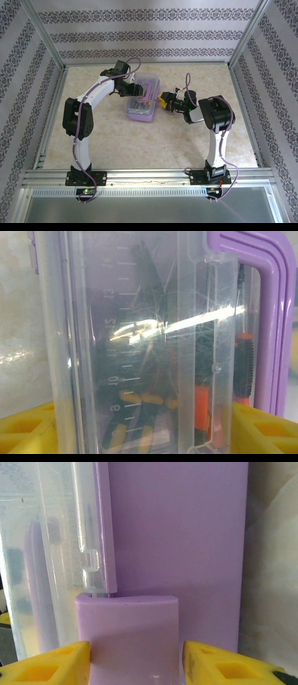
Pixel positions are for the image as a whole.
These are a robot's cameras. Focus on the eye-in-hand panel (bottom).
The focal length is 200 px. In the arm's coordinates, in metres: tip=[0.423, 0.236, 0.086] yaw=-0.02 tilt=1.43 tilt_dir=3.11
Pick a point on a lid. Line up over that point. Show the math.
Lid: at (33, 551)
Spot straight below the gripper: (284, 633)
Gap right in the image ~ -0.032 m
Gap up in the image ~ 0.039 m
Image right, in the arm's axes = (cos(yaw), sin(yaw)) = (cos(-0.02), sin(-0.02)) = (1.000, -0.020)
Image up, in the arm's axes = (-sin(yaw), cos(yaw)) = (0.020, 1.000)
Move = gap right * image right + gap up * image up = -0.032 * (1.000, -0.020) + 0.039 * (0.020, 1.000) = (-0.031, 0.040) m
Target = tip + move = (0.423, 0.236) + (-0.031, 0.040) = (0.392, 0.276) m
Distance to move = sqrt((-0.031)**2 + 0.040**2) = 0.051 m
Lined up before the move (within 0.02 m)? 0.051 >= 0.02, so no
